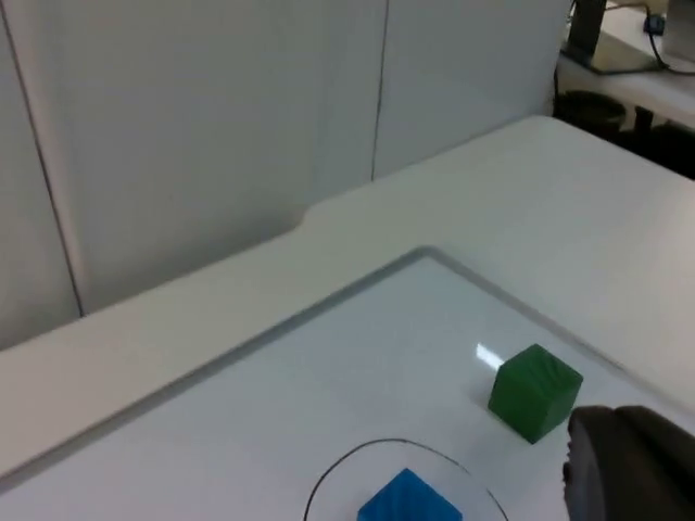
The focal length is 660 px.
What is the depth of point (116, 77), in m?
0.56
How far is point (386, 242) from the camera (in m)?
0.78
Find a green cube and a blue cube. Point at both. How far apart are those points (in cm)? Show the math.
Green cube: pixel (534, 394), depth ≈ 53.1 cm
Blue cube: pixel (409, 503), depth ≈ 43.7 cm
Gap in the image plane ≈ 12.0 cm
Depth gap = 53.1 - 43.7 = 9.4 cm
Total distance = sqrt(gap in the image plane^2 + depth gap^2) = sqrt(12.0^2 + 9.4^2) = 15.2 cm
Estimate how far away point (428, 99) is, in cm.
88.4
